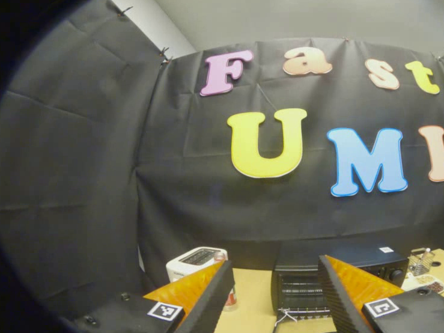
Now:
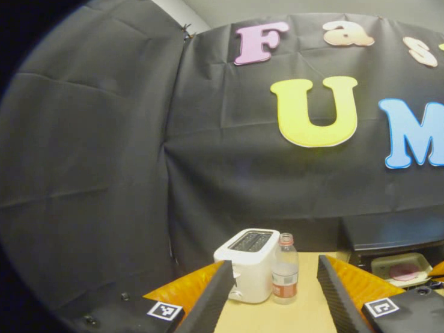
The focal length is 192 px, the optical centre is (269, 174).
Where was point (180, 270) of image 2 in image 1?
[147, 278]
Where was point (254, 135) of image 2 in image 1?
[211, 165]
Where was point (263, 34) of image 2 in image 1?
[228, 64]
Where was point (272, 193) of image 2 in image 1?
[224, 217]
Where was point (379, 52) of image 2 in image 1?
[336, 79]
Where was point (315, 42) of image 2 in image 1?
[275, 72]
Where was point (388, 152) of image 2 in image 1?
[334, 181]
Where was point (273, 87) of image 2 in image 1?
[230, 120]
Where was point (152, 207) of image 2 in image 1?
[123, 224]
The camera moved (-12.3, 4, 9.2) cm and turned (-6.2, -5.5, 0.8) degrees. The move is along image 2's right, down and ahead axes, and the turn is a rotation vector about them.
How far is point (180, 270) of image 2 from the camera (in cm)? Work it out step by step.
Match in image 1: (147, 278)
Lens distortion: too large to triangulate
Depth by eye ~ 79.7 cm
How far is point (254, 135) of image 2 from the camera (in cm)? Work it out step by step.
Match in image 1: (211, 165)
Lens distortion: too large to triangulate
Depth by eye ~ 74.5 cm
